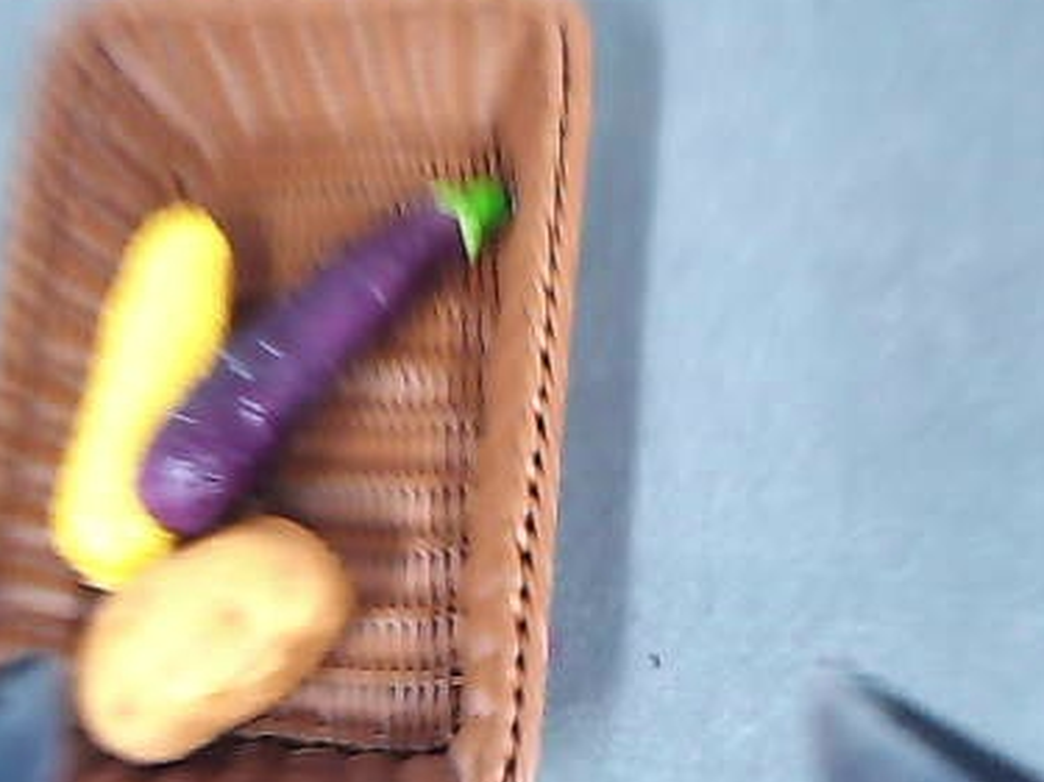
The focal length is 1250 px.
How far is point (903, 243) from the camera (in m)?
0.436
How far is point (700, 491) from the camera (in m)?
0.425
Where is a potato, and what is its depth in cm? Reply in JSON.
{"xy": [215, 641], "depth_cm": 36.6}
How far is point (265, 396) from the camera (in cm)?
37.8
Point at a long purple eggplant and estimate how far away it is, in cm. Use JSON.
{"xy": [290, 363], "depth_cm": 38.2}
